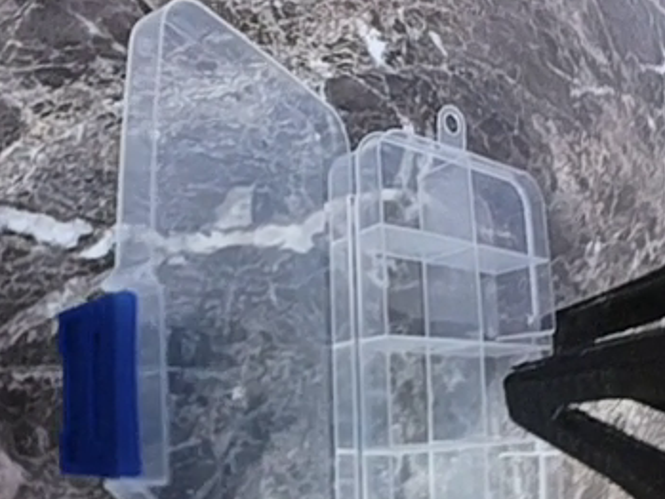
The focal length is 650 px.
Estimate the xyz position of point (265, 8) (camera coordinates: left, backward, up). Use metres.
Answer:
(0.017, -0.165, 0.064)

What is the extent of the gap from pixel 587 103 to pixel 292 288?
183 millimetres

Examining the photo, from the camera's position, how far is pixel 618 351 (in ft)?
0.446

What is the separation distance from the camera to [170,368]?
127 mm

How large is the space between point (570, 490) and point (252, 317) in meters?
0.134

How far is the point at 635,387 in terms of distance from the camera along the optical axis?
13.1 cm

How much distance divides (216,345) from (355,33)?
0.102 meters

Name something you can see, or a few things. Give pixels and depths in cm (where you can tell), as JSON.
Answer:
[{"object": "transparent lid", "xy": [225, 338]}, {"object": "blue latch", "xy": [101, 385], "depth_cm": 8.8}]

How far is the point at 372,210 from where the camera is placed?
0.156 m

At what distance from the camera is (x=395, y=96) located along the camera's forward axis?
0.617 feet

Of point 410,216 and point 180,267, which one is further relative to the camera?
point 410,216

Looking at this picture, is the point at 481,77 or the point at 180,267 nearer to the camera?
the point at 180,267

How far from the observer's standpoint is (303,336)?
15.0cm

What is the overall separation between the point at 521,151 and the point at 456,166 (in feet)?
0.221

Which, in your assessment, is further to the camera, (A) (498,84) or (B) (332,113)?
(A) (498,84)

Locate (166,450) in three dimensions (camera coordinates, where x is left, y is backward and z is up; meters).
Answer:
(0.032, -0.120, -0.039)

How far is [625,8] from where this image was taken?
0.331 m

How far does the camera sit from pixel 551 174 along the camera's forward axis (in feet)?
0.767
